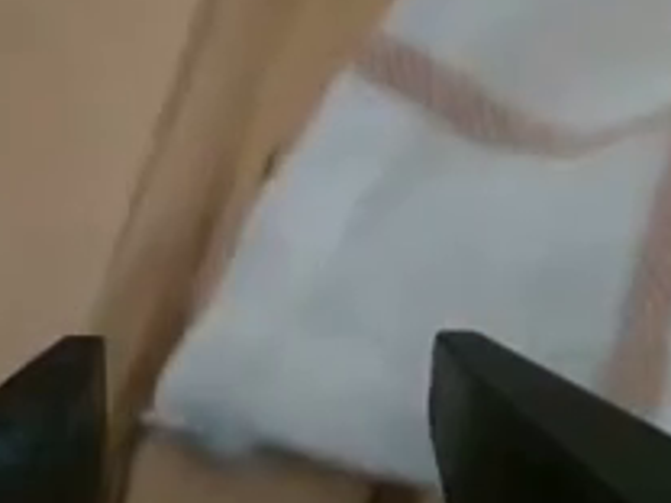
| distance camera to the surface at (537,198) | 5.4 in |
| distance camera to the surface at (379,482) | 4.9 in |
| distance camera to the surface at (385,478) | 4.9 in |
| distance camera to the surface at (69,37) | 5.2 in |
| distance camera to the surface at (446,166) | 5.4 in |
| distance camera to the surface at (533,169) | 5.5 in |
